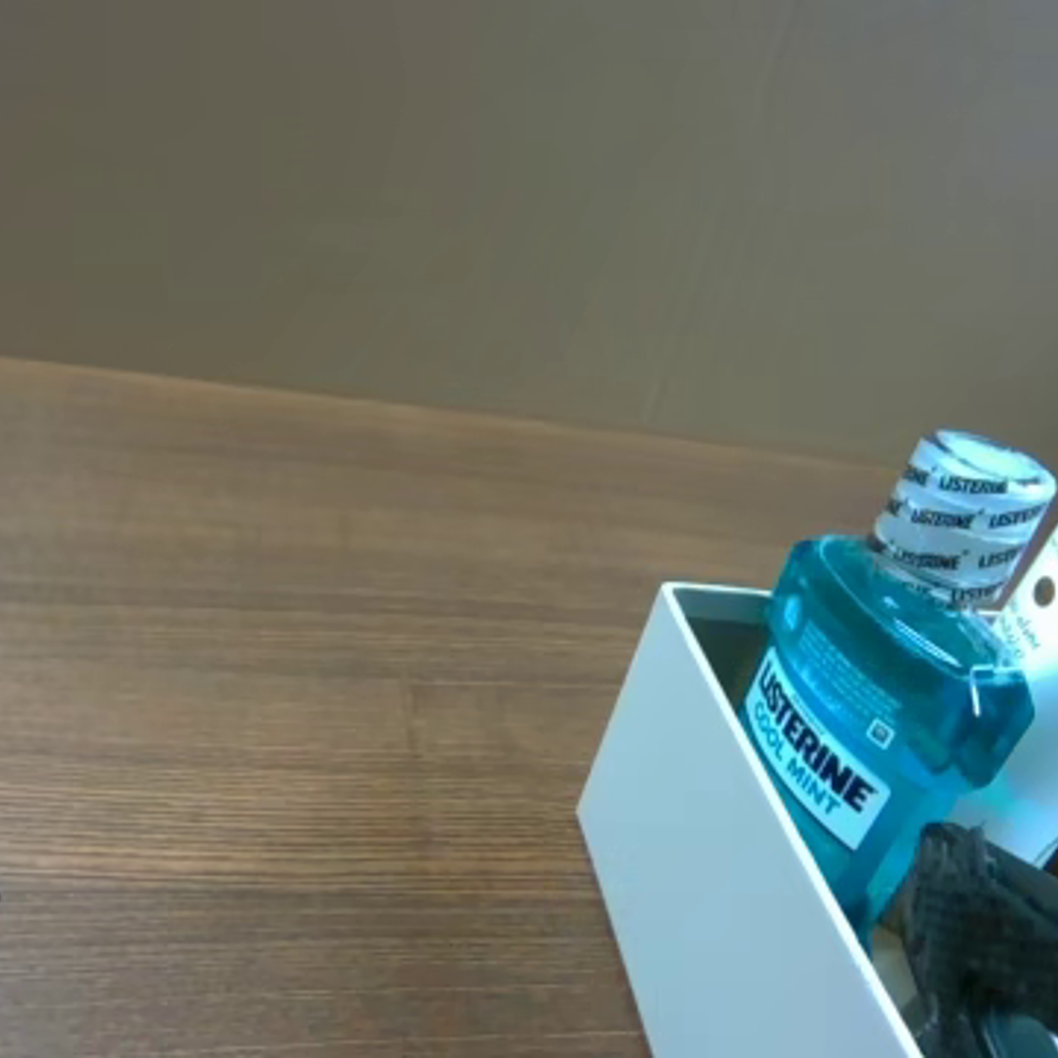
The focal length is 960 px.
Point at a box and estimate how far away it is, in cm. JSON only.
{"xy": [753, 980], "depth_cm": 21.6}
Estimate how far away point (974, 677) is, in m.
0.220
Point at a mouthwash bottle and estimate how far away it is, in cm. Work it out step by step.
Pixel: (891, 695)
Edges: (785, 567), (1010, 748)
Size in pixels = √((1010 − 785)² + (748 − 567)²) = 289 px
Physical size ≈ 7.0 cm
Depth = focal length × physical size ÷ size in pixels = 960 × 7.0 ÷ 289 = 23.3 cm
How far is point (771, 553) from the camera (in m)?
0.543
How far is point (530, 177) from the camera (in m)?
0.556
